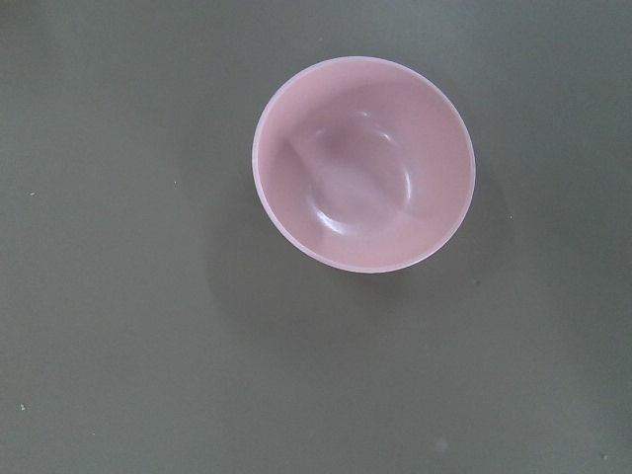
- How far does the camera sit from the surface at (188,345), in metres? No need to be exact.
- about 0.29 metres
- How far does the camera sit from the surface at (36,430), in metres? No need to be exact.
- about 0.27 metres
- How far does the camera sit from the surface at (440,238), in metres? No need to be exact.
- about 0.27 metres
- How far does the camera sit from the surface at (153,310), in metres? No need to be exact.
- about 0.29 metres
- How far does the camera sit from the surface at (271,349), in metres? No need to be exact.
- about 0.30 metres
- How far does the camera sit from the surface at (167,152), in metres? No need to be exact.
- about 0.31 metres
